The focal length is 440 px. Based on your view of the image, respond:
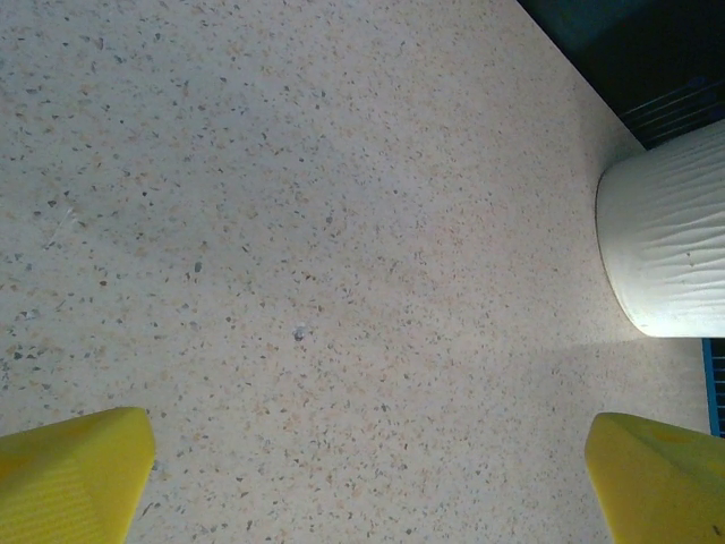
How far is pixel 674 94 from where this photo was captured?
56.3 cm

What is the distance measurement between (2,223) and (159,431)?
0.10 metres

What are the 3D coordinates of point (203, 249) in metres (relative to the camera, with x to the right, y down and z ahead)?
(-0.078, -0.011, 0.216)

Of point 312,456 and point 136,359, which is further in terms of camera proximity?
point 312,456

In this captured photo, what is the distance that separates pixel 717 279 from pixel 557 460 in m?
0.23

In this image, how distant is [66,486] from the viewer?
69 mm

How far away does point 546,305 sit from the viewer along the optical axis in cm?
39.7

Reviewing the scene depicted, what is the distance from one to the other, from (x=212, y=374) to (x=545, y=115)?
0.42 meters

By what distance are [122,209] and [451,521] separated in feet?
0.87

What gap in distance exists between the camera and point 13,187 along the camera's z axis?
0.569ft

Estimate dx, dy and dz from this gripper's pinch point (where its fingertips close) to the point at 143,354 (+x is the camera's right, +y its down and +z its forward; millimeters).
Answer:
(-97, 2, 98)

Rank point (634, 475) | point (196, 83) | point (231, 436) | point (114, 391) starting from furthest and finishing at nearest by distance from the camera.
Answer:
point (196, 83)
point (231, 436)
point (114, 391)
point (634, 475)

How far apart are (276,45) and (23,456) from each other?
256mm

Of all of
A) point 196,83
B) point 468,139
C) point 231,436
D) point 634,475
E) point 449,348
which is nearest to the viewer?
point 634,475

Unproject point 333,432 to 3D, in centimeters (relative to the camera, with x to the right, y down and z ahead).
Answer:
(-1.6, 8.8, 24.1)

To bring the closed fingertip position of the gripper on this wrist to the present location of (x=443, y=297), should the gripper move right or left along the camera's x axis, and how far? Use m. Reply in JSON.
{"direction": "right", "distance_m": 0.056}

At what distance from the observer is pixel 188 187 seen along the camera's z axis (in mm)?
217

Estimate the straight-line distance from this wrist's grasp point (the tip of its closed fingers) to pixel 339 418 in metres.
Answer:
0.16

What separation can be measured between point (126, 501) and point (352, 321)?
0.18 meters

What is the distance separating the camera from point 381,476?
255 mm

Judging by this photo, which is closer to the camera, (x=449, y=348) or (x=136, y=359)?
(x=136, y=359)

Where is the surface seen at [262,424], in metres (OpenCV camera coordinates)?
(-0.050, 0.076, 0.218)

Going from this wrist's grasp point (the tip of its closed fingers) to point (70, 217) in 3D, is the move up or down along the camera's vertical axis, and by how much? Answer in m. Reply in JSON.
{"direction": "up", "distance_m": 0.057}

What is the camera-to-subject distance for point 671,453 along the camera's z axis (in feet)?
0.23

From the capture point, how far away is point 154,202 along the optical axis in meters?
0.21

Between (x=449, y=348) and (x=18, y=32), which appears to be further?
(x=449, y=348)

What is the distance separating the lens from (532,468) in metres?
0.34
